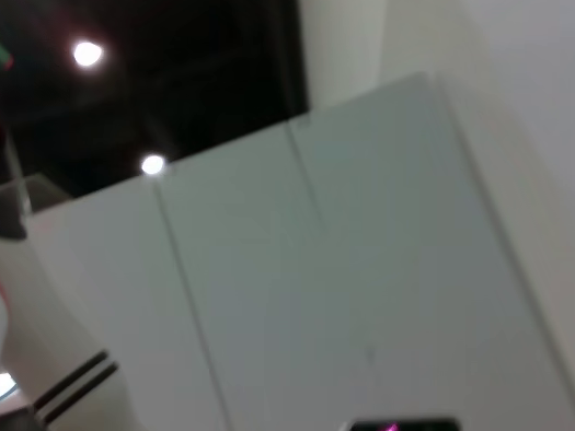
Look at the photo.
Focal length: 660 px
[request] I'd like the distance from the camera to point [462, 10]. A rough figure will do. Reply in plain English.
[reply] Somewhere near 113cm.
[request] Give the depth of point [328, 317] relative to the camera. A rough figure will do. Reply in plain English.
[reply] Around 143cm.
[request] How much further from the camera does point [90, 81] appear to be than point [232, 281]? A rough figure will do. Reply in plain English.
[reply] Roughly 395cm.
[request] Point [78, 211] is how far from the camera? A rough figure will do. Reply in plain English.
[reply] About 164cm from the camera.
